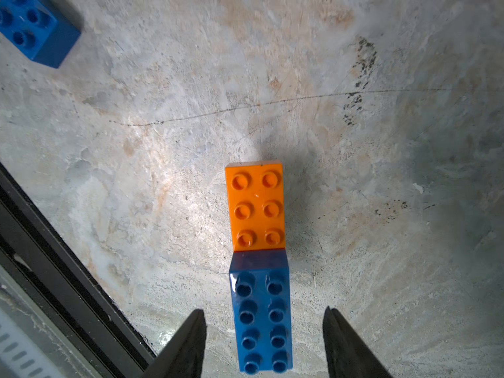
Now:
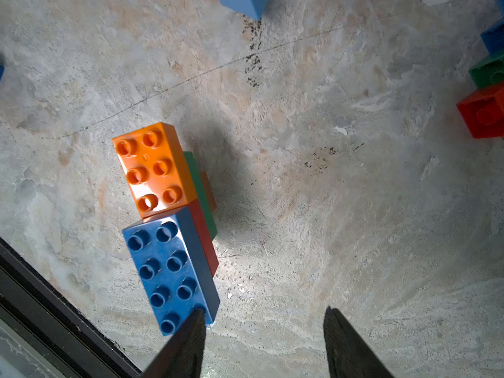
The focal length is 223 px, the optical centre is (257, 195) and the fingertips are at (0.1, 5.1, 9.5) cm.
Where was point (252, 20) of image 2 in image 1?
[366, 56]
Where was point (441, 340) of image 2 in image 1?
out of view
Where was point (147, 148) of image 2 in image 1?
[261, 187]
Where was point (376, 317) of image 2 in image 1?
[397, 357]
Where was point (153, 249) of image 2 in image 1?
[259, 297]
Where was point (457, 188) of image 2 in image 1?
[502, 262]
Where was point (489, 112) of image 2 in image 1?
out of view
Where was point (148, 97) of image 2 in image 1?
[237, 107]
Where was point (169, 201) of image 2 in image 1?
[269, 243]
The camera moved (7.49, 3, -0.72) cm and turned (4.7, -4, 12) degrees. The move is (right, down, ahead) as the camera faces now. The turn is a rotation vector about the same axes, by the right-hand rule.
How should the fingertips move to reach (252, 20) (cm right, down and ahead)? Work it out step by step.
In image 1: (366, 56)
Lens distortion: small
With the camera's turn undone = (366, 56) rotated by (-4.7, 4, -12) degrees = (350, 56)
Parallax in x = 350 - 252 = 98 px
Pixels from centre = 350 - 257 = 93 px
Depth = (focal length × move right - pixels from centre × move ahead) / parallax = (223 × 7.49 - 93 × (-0.72)) / 98 = (1670.27 - (-66.96)) / 98 = 1737.23 / 98 = 17.7 cm
Right of the camera ≈ -0.5 cm
Down from the camera ≈ -13.0 cm
Offset = (right, down, depth) - fingertips = (-0.5, -13.0, 17.7) - (0.1, 5.1, 9.5) = (-0.6, -18.1, 8.2) cm
Between the fingers? no
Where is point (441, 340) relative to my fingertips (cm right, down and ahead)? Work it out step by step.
In image 1: out of view, so can't triangulate
Depth by eye ≈ 21.1 cm
Right of the camera ≈ 17.5 cm
Down from the camera ≈ 12.9 cm
Offset = (right, down, depth) - fingertips = (17.5, 12.9, 21.1) - (0.1, 5.1, 9.5) = (17.4, 7.8, 11.6) cm
Between the fingers? no
